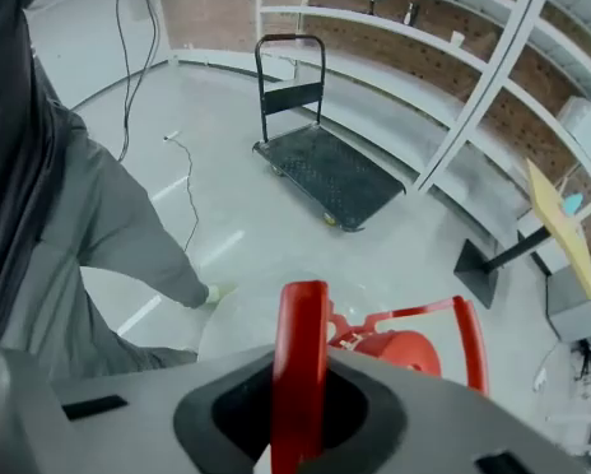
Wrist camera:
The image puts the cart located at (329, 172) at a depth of 115.7 centimeters.
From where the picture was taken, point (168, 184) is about 130.0 centimeters away.
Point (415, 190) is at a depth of 143.5 centimeters.
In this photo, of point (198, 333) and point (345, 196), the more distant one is point (345, 196).
